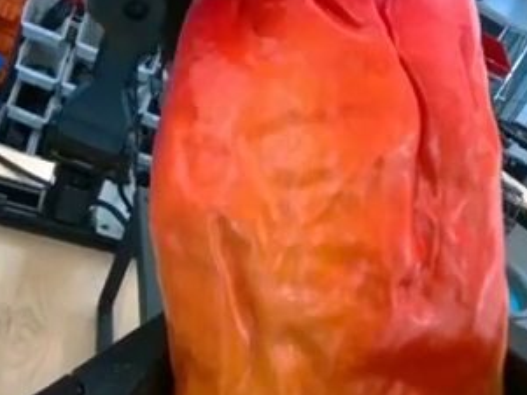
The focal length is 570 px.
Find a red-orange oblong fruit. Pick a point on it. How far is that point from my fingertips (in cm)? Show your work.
Where the fingertips would meet: at (316, 323), depth ≈ 10.9 cm
Red-orange oblong fruit: at (326, 233), depth ≈ 7.2 cm
Forward = object depth − fingertip depth = 7.2 − 10.9 = -3.7 cm
Right of the fingertips ≈ -0.2 cm
Down from the fingertips ≈ -1.8 cm
Total distance = √(forward² + right² + down²) = √((-3.7)² + (-0.2)² + (-1.8)²) = 4.1 cm
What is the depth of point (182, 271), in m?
0.077
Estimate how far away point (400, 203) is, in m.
0.073
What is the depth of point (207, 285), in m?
0.074
